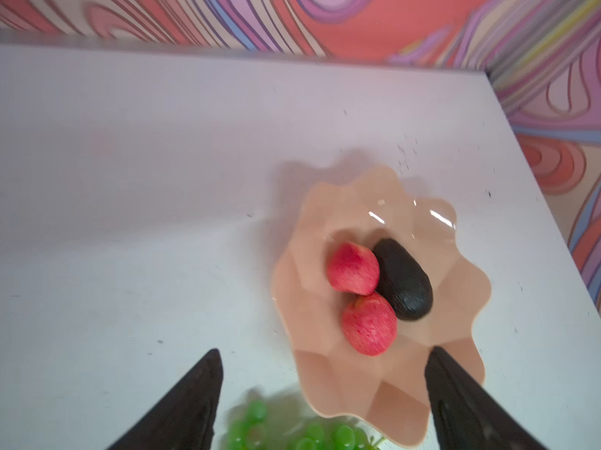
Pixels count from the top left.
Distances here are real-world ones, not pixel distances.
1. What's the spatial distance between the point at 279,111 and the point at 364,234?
20.0 centimeters
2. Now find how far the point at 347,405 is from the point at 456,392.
19.0 centimeters
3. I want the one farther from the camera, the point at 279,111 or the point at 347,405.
the point at 279,111
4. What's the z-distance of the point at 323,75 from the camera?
39.8 centimeters
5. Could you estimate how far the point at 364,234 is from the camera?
31.9 centimeters
